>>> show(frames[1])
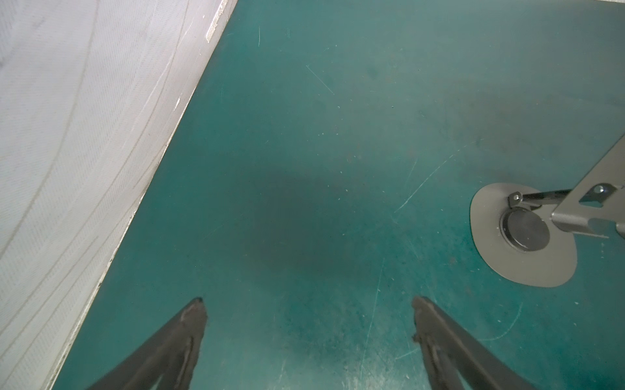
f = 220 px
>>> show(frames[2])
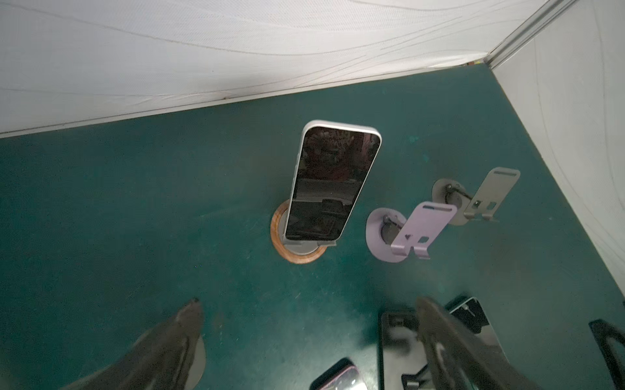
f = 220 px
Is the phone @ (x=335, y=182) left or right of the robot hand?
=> right
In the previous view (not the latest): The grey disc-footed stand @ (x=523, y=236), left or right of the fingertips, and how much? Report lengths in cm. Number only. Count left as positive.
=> -18.3
